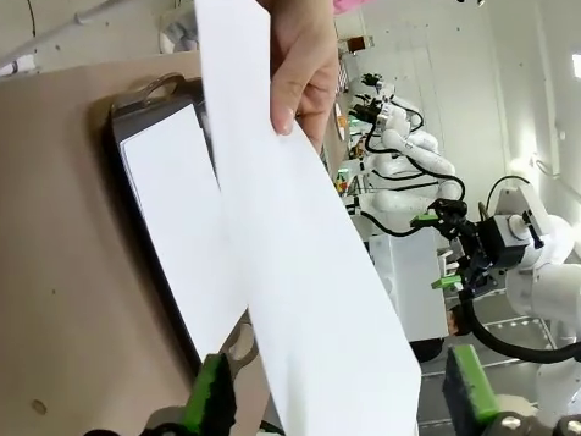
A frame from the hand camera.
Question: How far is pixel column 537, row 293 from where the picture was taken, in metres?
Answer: 0.597 m

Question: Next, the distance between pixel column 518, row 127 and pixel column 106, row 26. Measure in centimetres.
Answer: 386.4 cm

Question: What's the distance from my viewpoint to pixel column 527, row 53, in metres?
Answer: 3.440 m

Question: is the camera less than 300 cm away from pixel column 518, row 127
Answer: no

